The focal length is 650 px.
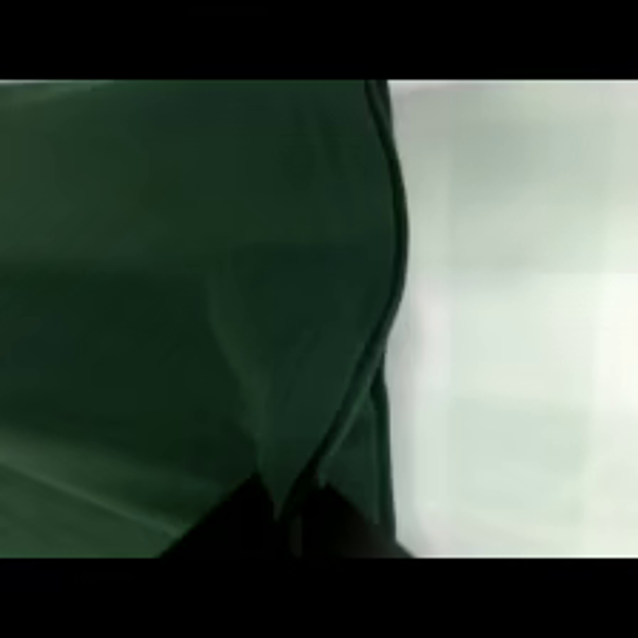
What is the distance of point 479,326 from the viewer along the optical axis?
0.202 m

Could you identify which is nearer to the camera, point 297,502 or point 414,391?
point 297,502

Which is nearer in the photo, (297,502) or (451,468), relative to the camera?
(297,502)

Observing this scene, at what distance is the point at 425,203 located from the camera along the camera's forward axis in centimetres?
19.6

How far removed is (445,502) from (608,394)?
0.226 ft

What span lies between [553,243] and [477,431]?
67 millimetres

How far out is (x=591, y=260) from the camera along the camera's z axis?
180mm

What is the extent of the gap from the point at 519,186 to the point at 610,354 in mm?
55

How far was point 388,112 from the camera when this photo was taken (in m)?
0.189

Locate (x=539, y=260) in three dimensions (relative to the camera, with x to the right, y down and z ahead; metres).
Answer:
(0.075, -0.027, 0.187)

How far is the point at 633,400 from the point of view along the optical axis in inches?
7.46

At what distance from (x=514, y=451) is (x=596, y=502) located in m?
0.029

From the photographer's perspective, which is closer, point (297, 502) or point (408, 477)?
point (297, 502)

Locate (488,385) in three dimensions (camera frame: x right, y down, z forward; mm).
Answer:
(68, 10, 208)

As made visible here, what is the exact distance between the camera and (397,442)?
23.3cm

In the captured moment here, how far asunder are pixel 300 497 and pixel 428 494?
3.37 inches

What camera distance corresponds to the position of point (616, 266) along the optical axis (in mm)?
178

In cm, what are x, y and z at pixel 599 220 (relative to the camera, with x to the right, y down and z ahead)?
(8.6, -3.6, 17.5)

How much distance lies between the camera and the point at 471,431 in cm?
21.8

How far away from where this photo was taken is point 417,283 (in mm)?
207
